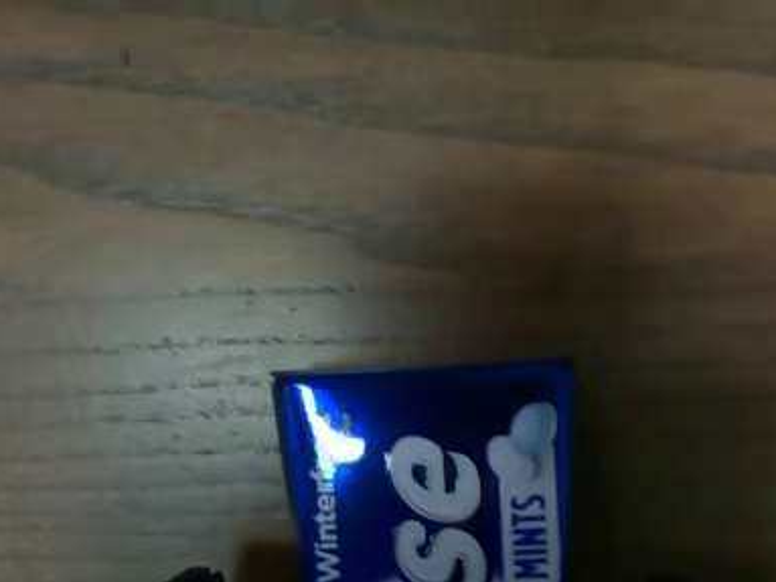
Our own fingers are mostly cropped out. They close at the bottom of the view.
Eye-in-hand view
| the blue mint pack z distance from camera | 80 mm |
